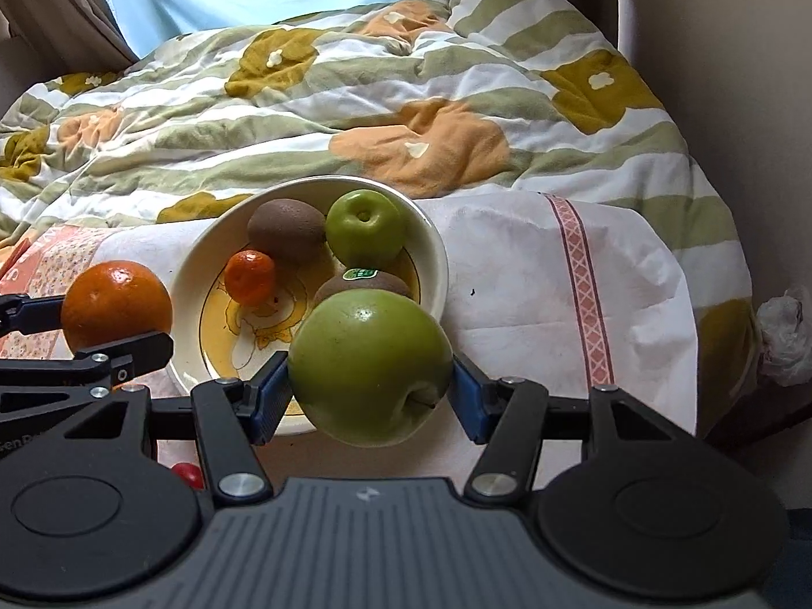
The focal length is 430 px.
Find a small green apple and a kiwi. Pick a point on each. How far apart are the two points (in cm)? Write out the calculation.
Small green apple: at (371, 363), depth ≈ 11.0 cm
Kiwi: at (284, 227), depth ≈ 30.1 cm
Offset across the image ≈ 7.6 cm
Depth offset = 30.1 − 11.0 = 19.1 cm
Distance = √(offset across the image² + depth offset²) = √(7.6² + 19.1²) = 20.6 cm
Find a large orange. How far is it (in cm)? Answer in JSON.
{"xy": [115, 301], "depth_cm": 17.6}
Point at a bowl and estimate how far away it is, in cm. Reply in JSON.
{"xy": [220, 337], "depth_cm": 29.4}
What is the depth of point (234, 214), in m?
0.333
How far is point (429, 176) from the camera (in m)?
0.612
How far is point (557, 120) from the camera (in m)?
0.621
